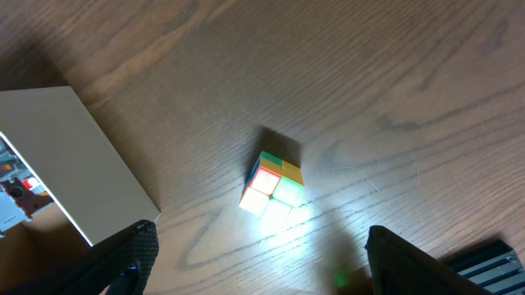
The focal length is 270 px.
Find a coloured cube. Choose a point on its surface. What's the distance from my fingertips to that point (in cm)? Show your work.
Where the fingertips would meet: at (259, 244), depth ~ 9.5 cm
Coloured cube: at (272, 191), depth ~ 26.4 cm
Ahead = object depth - fingertip depth = 26.4 - 9.5 = 16.9 cm
Right of the fingertips ~ 1.3 cm
Down from the fingertips ~ 1.0 cm
Straight-line distance = sqrt(ahead**2 + right**2 + down**2) = sqrt(16.9**2 + 1.3**2 + 1.0**2) = 17.0 cm
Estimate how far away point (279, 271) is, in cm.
35.1
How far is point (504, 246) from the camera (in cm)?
30.7
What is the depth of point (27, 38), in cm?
29.0
